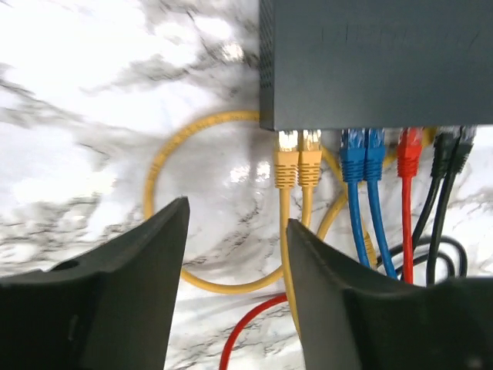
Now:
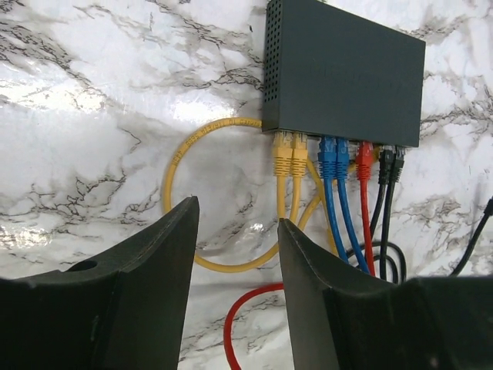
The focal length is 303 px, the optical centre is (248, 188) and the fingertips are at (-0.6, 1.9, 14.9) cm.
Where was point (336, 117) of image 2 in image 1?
[365, 101]
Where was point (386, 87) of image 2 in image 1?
[450, 42]
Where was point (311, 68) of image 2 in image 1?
[323, 34]
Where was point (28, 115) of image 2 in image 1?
out of view
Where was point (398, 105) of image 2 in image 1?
[470, 67]
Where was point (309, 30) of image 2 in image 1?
out of view
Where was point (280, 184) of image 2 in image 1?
[284, 199]
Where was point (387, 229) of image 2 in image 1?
[440, 229]
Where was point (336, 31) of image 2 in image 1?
out of view
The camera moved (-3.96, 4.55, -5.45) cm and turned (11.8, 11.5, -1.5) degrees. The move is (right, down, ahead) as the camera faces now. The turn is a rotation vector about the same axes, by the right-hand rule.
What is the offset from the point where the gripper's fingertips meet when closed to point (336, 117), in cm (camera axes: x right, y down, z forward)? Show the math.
Same point in image 1: (365, 101)
Lens distortion: small
Corrected for the turn = (365, 101) rotated by (-11.8, -11.5, 1.5) degrees = (298, 171)
Shift in y = 171 - 117 = 54 px
Pixels from centre = 171 - 188 = -17 px
Depth = (focal length × move down - pixels from centre × move ahead) / shift = (303 × 4.55 - (-17) × (-5.45)) / 54 = (1378.65 - 92.65) / 54 = 1286 / 54 = 23.8 cm
Right of the camera = (x - centre x) × depth / focal length = (336 - 248) × 23.8 / 303 = 6.9 cm
Down from the camera = (y - centre y) × depth / focal length = (117 - 188) × 23.8 / 303 = -5.6 cm
Offset = (right, down, depth) - fingertips = (6.9, -5.6, 23.8) - (-0.6, 1.9, 14.9) = (7.5, -7.5, 8.9) cm
Between the fingers? no
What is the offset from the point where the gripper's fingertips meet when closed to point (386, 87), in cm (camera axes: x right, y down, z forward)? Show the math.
Same point in image 1: (450, 42)
Lens distortion: small
Corrected for the turn = (450, 42) rotated by (-11.8, -11.5, 1.5) degrees = (364, 127)
Shift in y = 127 - 87 = 40 px
Pixels from centre = 127 - 188 = -61 px
Depth = (focal length × move down - pixels from centre × move ahead) / shift = (303 × 4.55 - (-61) × (-5.45)) / 40 = (1378.65 - 332.45) / 40 = 1046.2 / 40 = 26.2 cm
Right of the camera ≈ 12.1 cm
Down from the camera ≈ -8.8 cm
Offset = (right, down, depth) - fingertips = (12.1, -8.8, 26.2) - (-0.6, 1.9, 14.9) = (12.7, -10.7, 11.3) cm
Between the fingers? no
